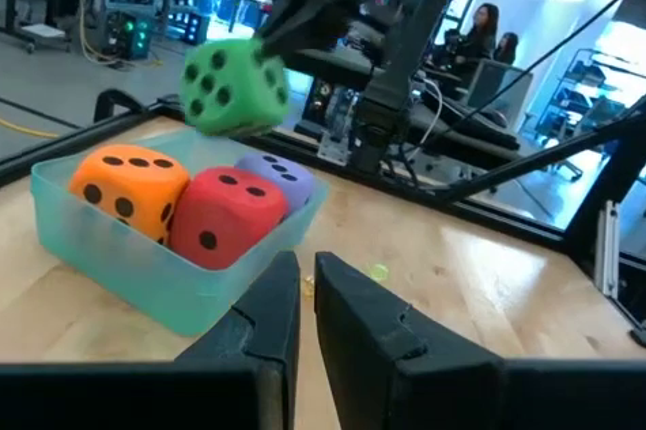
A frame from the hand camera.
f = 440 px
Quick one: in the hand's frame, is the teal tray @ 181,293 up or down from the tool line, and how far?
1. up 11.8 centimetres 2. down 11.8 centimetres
2
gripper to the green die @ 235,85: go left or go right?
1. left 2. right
1
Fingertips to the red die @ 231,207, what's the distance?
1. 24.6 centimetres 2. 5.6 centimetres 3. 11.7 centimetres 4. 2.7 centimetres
1
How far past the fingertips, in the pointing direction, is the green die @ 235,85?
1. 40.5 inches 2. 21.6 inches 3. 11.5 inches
3
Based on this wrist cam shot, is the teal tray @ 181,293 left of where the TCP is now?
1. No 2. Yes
2
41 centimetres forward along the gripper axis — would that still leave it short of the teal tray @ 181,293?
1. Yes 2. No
2
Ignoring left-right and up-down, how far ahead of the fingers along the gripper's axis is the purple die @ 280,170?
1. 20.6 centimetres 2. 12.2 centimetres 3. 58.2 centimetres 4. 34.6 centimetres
4
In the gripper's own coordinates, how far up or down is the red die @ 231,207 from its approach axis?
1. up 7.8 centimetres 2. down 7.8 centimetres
2
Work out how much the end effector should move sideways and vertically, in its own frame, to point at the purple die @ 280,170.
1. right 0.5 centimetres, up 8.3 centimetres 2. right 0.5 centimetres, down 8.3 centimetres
2
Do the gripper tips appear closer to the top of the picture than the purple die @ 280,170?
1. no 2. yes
1
